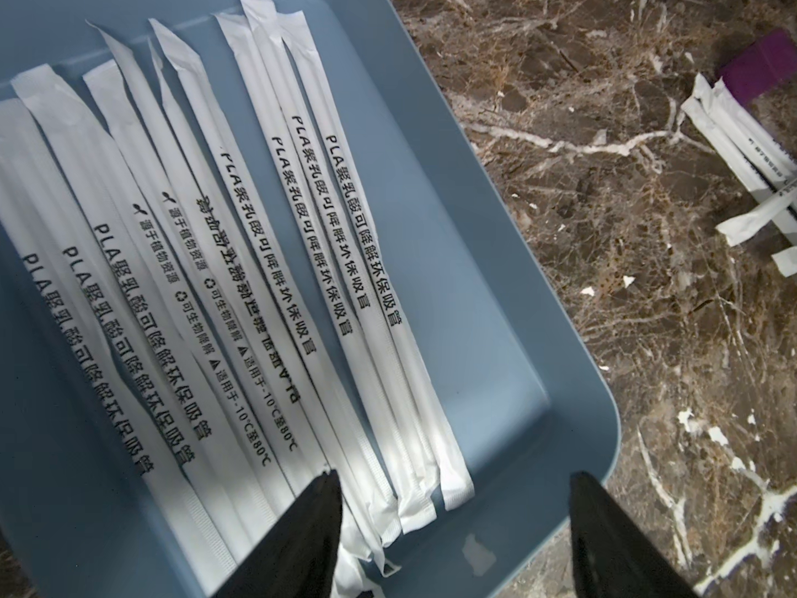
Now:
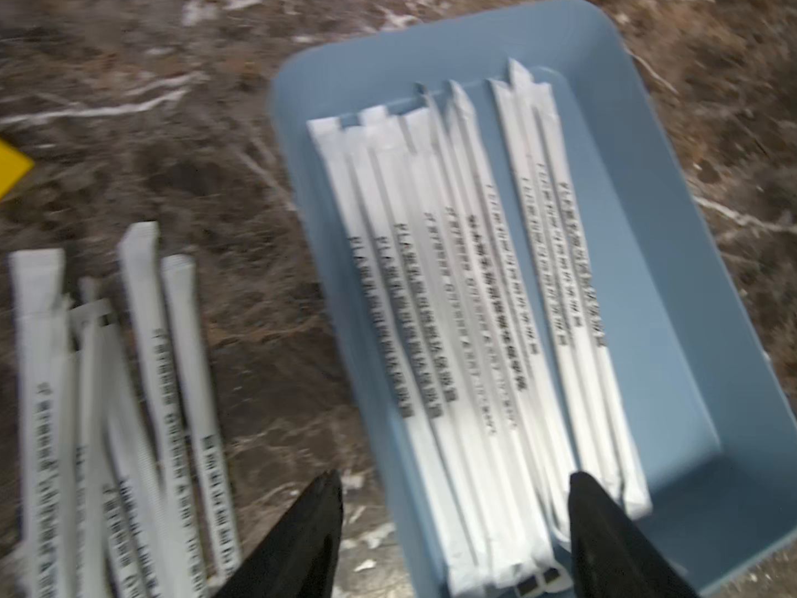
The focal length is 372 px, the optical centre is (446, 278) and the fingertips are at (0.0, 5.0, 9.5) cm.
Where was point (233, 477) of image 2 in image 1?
out of view
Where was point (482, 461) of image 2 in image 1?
[256, 499]
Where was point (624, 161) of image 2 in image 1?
[398, 98]
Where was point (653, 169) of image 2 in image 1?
[426, 110]
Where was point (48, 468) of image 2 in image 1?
out of view
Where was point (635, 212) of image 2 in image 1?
[422, 159]
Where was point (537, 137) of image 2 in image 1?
[291, 83]
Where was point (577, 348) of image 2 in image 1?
[367, 333]
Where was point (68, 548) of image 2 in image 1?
out of view
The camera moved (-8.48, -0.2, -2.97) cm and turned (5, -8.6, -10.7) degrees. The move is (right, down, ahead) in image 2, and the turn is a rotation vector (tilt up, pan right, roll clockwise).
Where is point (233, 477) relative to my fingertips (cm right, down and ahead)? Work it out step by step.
In image 1: out of view, so can't triangulate
Depth by eye ≈ 17.3 cm
Right of the camera ≈ -9.9 cm
Down from the camera ≈ 8.7 cm
Offset = (right, down, depth) − fingertips = (-9.9, 8.7, 17.3) − (0.0, 5.0, 9.5) = (-9.9, 3.7, 7.8) cm
Is that point where the fingertips would close? no
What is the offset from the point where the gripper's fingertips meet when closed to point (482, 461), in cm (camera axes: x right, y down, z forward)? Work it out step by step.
In image 1: (256, 499)
Lens distortion: small
With the camera's turn undone = (256, 499) rotated by (-5, 8.6, 10.7) degrees = (275, 493)
Disparity in x = 275 − 482 = -207 px
Pixels from centre = 275 − 446 = -171 px
Depth = (focal length × move right − pixels from centre × move ahead) / disparity = (372 × (-8.48) − (-171) × (-2.97)) / (-207) = (-3154.56 − 507.87) / (-207) = -3662.43 / (-207) = 17.7 cm
Right of the camera ≈ 1.7 cm
Down from the camera ≈ 8.2 cm
Offset = (right, down, depth) − fingertips = (1.7, 8.2, 17.7) − (0.0, 5.0, 9.5) = (1.7, 3.2, 8.2) cm
Is that point where the fingertips would close? no
